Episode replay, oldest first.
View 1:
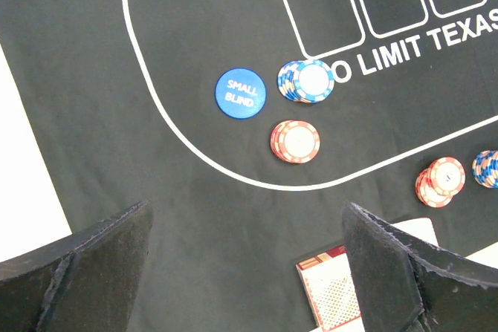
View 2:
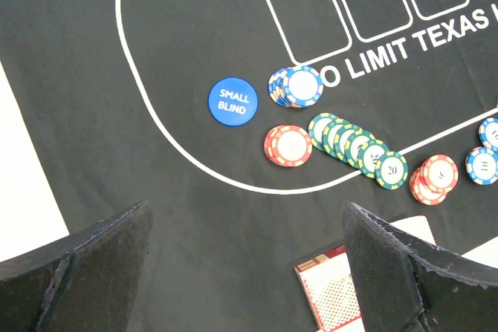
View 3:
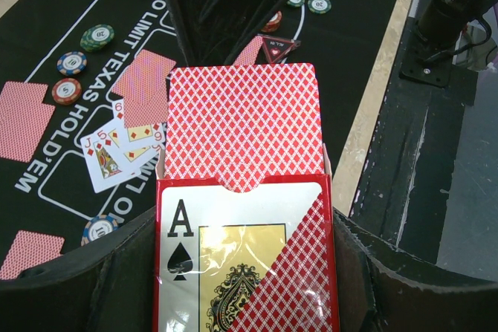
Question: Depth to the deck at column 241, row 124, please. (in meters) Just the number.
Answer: 0.125

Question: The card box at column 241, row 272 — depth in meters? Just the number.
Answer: 0.108

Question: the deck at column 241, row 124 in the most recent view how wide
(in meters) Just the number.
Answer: 0.060

